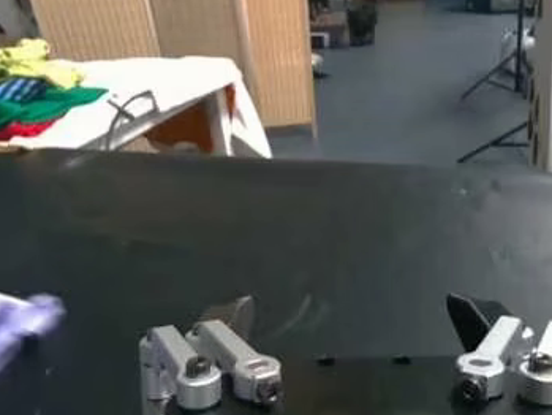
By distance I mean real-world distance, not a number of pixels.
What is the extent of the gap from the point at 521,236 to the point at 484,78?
3.04m

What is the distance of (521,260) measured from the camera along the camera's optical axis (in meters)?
0.40

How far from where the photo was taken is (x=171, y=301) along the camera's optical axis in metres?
0.44

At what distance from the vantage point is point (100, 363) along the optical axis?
1.284 ft

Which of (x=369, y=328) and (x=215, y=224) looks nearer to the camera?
(x=369, y=328)

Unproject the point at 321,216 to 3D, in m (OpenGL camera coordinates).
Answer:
(0.047, -0.008, -0.521)

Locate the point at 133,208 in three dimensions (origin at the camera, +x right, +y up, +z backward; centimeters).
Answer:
(-15.9, 0.0, -60.5)

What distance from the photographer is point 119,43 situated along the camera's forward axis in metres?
2.44

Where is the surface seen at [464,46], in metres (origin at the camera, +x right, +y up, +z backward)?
(1.597, 1.361, -4.214)

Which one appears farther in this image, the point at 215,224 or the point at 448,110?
the point at 448,110

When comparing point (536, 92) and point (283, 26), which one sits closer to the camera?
point (536, 92)

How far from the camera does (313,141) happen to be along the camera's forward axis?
9.443 feet

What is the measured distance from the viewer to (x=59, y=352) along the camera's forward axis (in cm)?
41.0

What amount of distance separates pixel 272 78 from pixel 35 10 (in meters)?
1.11

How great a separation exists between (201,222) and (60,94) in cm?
60.7

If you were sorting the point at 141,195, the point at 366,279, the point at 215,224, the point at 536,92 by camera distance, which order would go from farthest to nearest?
the point at 536,92
the point at 141,195
the point at 215,224
the point at 366,279

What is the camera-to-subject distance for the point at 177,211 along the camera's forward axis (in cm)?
57.9

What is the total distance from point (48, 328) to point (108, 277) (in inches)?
2.66

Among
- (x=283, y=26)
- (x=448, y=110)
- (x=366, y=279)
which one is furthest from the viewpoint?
(x=448, y=110)

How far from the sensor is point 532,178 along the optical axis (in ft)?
1.68

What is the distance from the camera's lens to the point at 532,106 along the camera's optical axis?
1.64m

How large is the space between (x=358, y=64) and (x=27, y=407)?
4.14m

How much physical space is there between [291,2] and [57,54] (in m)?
1.11
